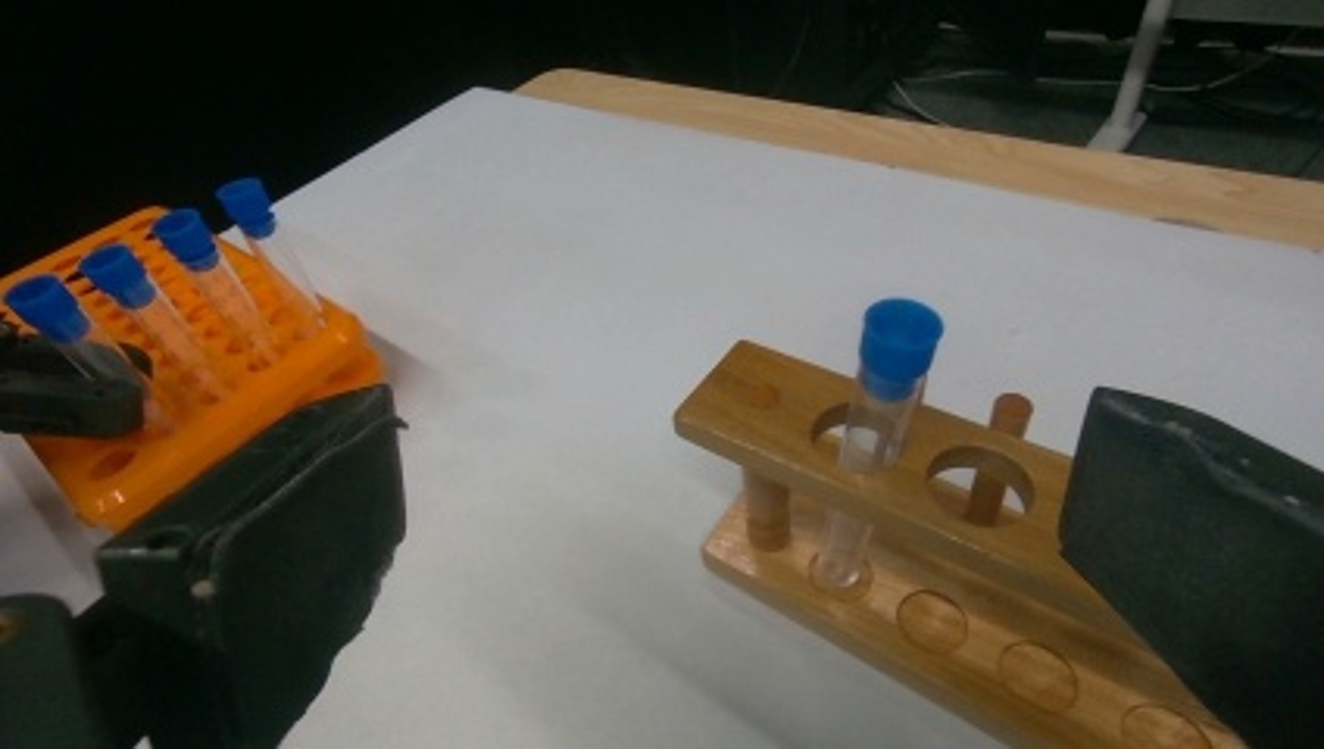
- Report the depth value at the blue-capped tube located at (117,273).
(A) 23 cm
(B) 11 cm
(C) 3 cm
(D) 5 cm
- A
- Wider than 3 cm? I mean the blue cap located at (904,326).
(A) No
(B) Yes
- A
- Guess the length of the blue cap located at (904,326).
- 2 cm
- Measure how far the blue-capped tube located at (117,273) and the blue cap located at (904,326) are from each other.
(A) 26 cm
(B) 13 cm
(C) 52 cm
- A
